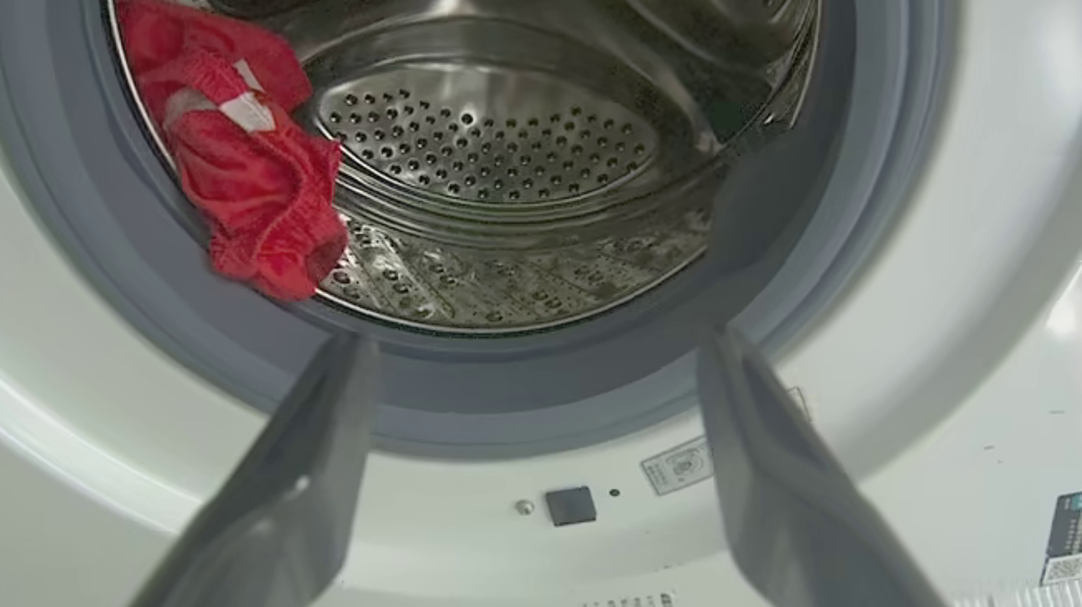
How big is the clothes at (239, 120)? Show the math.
True span ≈ 16.2 cm
Edge pixels: (191, 7), (313, 294)
Span in the image = √((313 − 191)² + (294 − 7)²) = 312 px
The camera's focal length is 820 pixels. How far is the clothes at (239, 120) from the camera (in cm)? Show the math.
Distance = focal length × true span / span in the image = 820 × 16.2 / 312 = 42.6 cm
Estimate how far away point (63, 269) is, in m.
0.342
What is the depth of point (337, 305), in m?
0.435
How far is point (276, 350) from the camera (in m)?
0.376
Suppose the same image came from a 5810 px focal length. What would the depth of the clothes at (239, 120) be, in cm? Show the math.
Distance = focal length × true span / span in the image = 5810 × 16.2 / 312 = 301.7 cm
